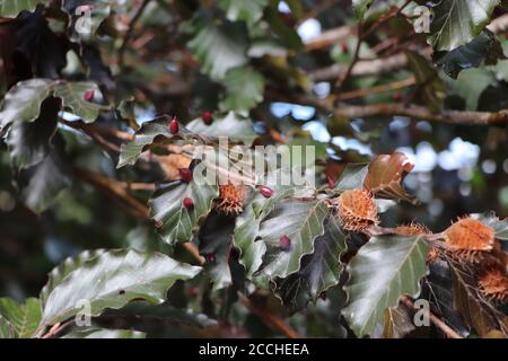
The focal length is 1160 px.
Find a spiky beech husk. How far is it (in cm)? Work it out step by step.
Pixel: (470, 239)
Edges: (445, 236), (493, 244)
Size in pixels = sqrt((493 - 445)**2 + (244 - 236)**2) = 49 px
Physical size ~ 2.0 cm
Depth = focal length * physical size / size in pixels = 1160 * 2.0 / 49 = 47.3 cm
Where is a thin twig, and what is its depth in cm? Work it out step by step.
Pixel: (376, 89)
Edges: (333, 98), (415, 80)
Size in pixels = sqrt((415 - 333)**2 + (98 - 80)**2) = 84 px
Physical size ~ 5.2 cm
Depth = focal length * physical size / size in pixels = 1160 * 5.2 / 84 = 71.8 cm
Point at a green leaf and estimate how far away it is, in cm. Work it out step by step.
Pixel: (114, 283)
Edges: (46, 302), (200, 267)
Size in pixels = sqrt((200 - 46)**2 + (302 - 267)**2) = 158 px
Physical size ~ 7.4 cm
Depth = focal length * physical size / size in pixels = 1160 * 7.4 / 158 = 54.3 cm
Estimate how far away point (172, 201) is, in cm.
54.9
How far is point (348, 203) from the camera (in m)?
0.508
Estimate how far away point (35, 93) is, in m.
0.592
